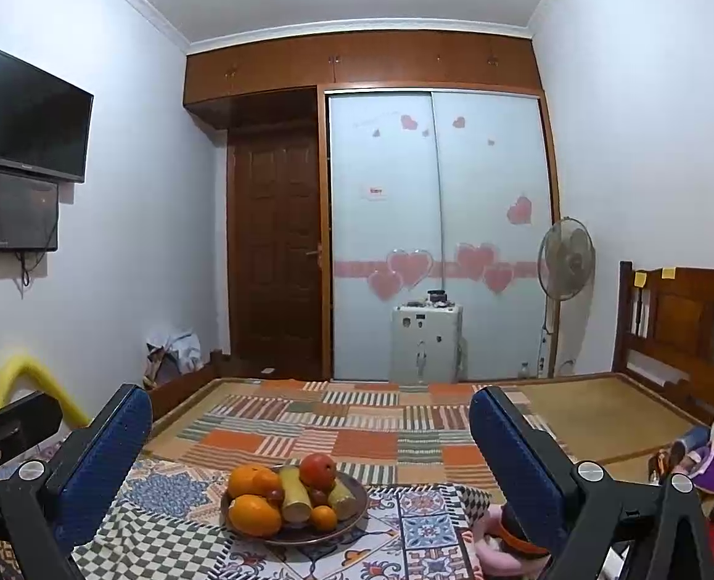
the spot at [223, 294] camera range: 3.05 m.
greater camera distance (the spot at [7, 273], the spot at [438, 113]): The spot at [438, 113].
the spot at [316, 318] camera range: 2.98 m.
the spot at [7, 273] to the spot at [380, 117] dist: 2.24 m.
